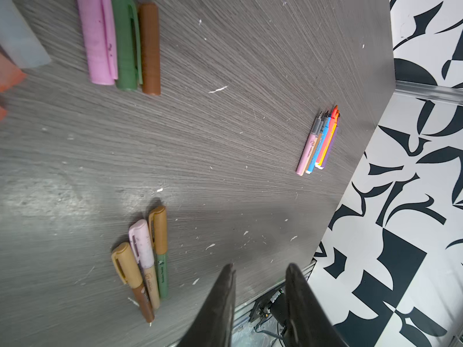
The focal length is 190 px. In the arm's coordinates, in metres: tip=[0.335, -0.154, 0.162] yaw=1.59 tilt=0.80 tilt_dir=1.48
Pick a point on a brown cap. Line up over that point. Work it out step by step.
Brown cap: at (149, 17)
Where the gripper would land: (146, 163)
Error right in the picture ~ 0.027 m
Error up in the picture ~ 0.107 m
Picture right, in the arm's axes = (cos(yaw), sin(yaw)) = (cos(1.59), sin(1.59)) = (-0.019, 1.000)
Picture up, in the arm's axes = (-sin(yaw), cos(yaw)) = (-1.000, -0.019)
Move = error right * picture right + error up * picture up = 0.027 * (-0.019, 1.000) + 0.107 * (-1.000, -0.019) = (-0.108, 0.025) m
New position = tip + move = (0.335, -0.154) + (-0.108, 0.025) = (0.227, -0.129) m
Distance to move = sqrt((-0.108)**2 + 0.025**2) = 0.111 m
Lined up to begin with (within 0.02 m)? 0.111 >= 0.02, so no
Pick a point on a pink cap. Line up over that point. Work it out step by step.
Pink cap: at (97, 53)
Where the gripper would land: (146, 163)
Error right in the picture ~ -0.010 m
Error up in the picture ~ 0.086 m
Picture right, in the arm's axes = (cos(yaw), sin(yaw)) = (cos(1.59), sin(1.59)) = (-0.019, 1.000)
Picture up, in the arm's axes = (-sin(yaw), cos(yaw)) = (-1.000, -0.019)
Move = error right * picture right + error up * picture up = -0.010 * (-0.019, 1.000) + 0.086 * (-1.000, -0.019) = (-0.086, -0.012) m
New position = tip + move = (0.335, -0.154) + (-0.086, -0.012) = (0.249, -0.166) m
Distance to move = sqrt((-0.086)**2 + (-0.012)**2) = 0.087 m
Lined up to begin with (within 0.02 m)? 0.087 >= 0.02, so no
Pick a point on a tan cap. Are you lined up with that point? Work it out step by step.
Tan cap: at (126, 265)
Where the gripper would land: (146, 163)
Error right in the picture ~ -0.048 m
Error up in the picture ~ -0.089 m
Picture right, in the arm's axes = (cos(yaw), sin(yaw)) = (cos(1.59), sin(1.59)) = (-0.019, 1.000)
Picture up, in the arm's axes = (-sin(yaw), cos(yaw)) = (-1.000, -0.019)
Move = error right * picture right + error up * picture up = -0.048 * (-0.019, 1.000) + (-0.089) * (-1.000, -0.019) = (0.090, -0.046) m
New position = tip + move = (0.335, -0.154) + (0.090, -0.046) = (0.425, -0.200) m
Distance to move = sqrt(0.090**2 + (-0.046)**2) = 0.101 m
Lined up (within 0.02 m)? 0.101 >= 0.02, so no
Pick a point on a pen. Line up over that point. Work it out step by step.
Pen: at (139, 235)
Where the gripper would land: (146, 163)
Error right in the picture ~ -0.027 m
Error up in the picture ~ -0.063 m
Picture right, in the arm's axes = (cos(yaw), sin(yaw)) = (cos(1.59), sin(1.59)) = (-0.019, 1.000)
Picture up, in the arm's axes = (-sin(yaw), cos(yaw)) = (-1.000, -0.019)
Move = error right * picture right + error up * picture up = -0.027 * (-0.019, 1.000) + (-0.063) * (-1.000, -0.019) = (0.064, -0.026) m
New position = tip + move = (0.335, -0.154) + (0.064, -0.026) = (0.399, -0.180) m
Distance to move = sqrt(0.064**2 + (-0.026)**2) = 0.069 m
Lined up to begin with (within 0.02 m)? 0.069 >= 0.02, so no
